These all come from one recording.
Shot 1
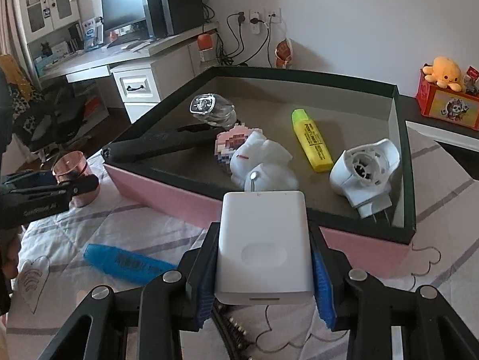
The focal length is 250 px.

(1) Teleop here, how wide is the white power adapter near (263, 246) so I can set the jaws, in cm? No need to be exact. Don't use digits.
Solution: Four centimetres.
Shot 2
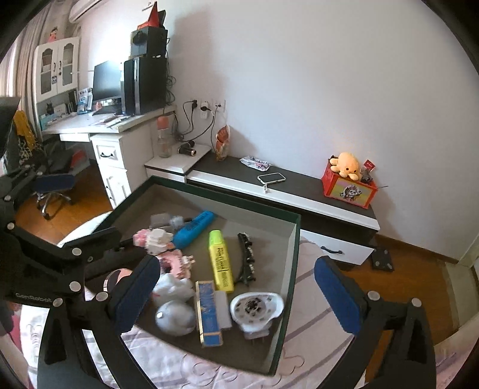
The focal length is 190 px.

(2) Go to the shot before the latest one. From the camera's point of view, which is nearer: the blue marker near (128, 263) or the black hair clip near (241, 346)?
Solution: The black hair clip.
